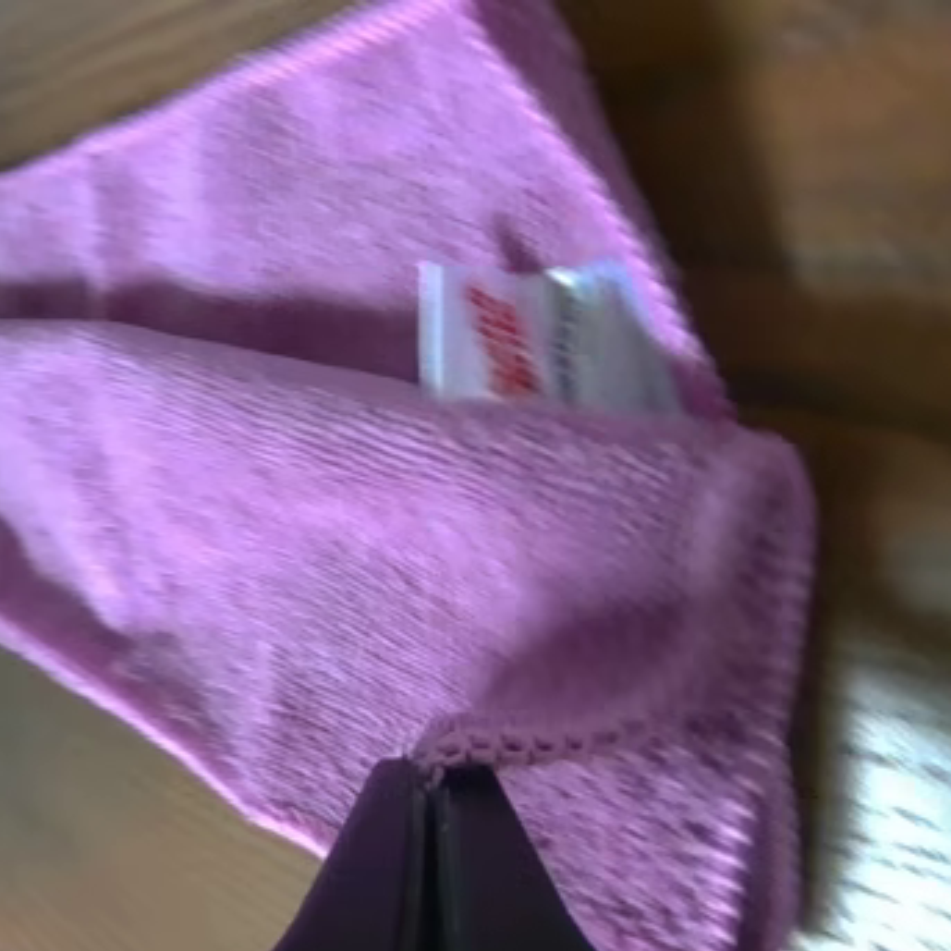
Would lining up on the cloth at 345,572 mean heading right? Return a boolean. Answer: false
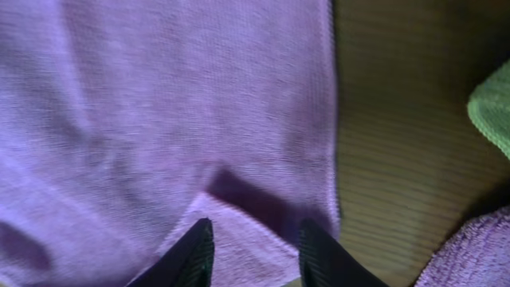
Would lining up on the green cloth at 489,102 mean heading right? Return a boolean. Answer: true
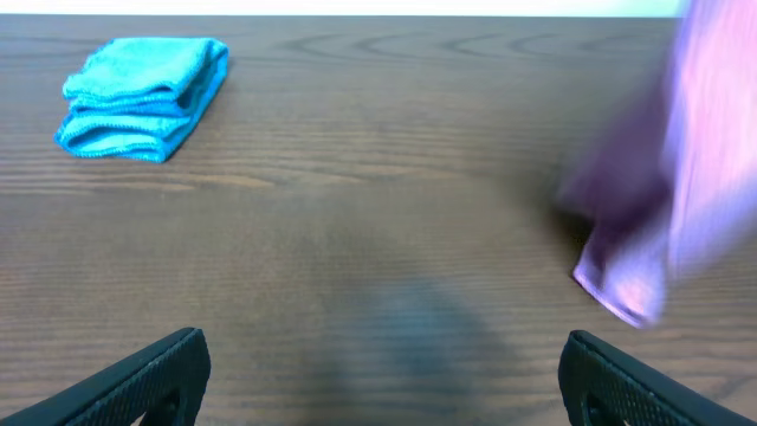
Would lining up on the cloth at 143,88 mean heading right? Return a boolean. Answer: false
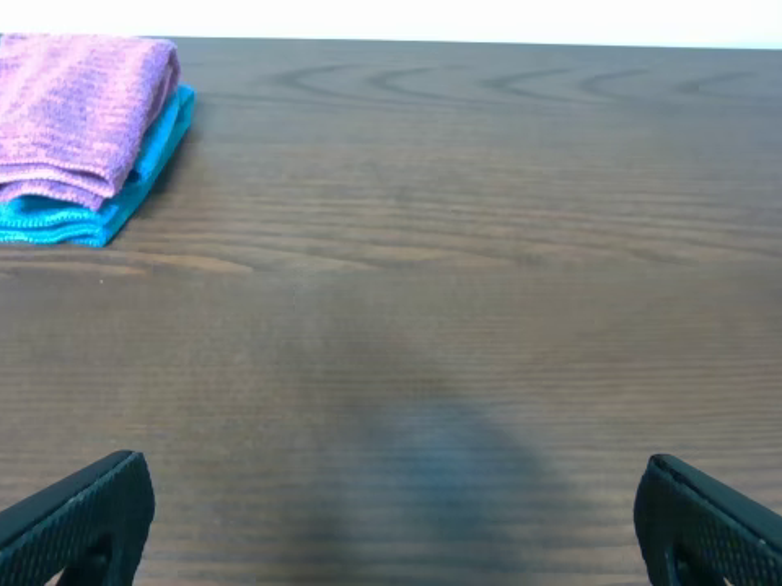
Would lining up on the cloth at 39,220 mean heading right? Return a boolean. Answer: false
